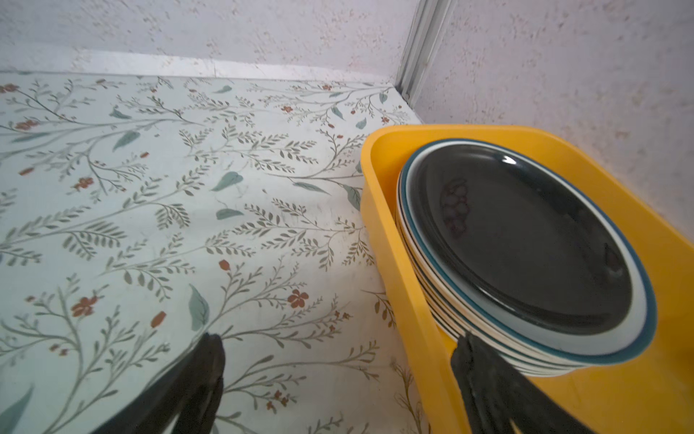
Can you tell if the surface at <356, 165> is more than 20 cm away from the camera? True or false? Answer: True
